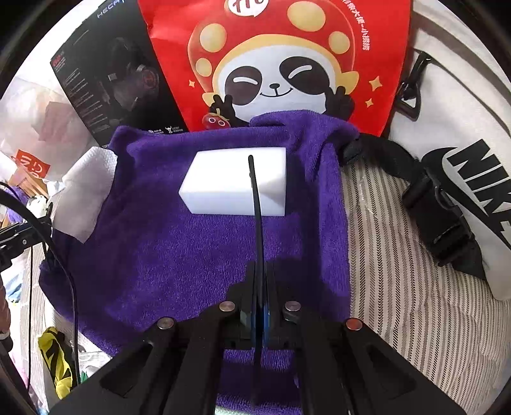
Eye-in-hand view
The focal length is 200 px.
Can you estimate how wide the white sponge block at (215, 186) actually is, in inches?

About 2.2 inches.

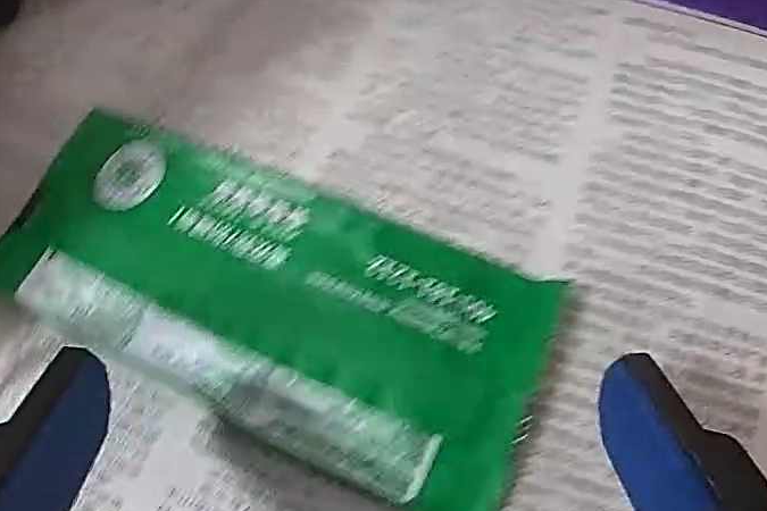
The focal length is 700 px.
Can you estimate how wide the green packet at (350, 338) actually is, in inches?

About 2.1 inches.

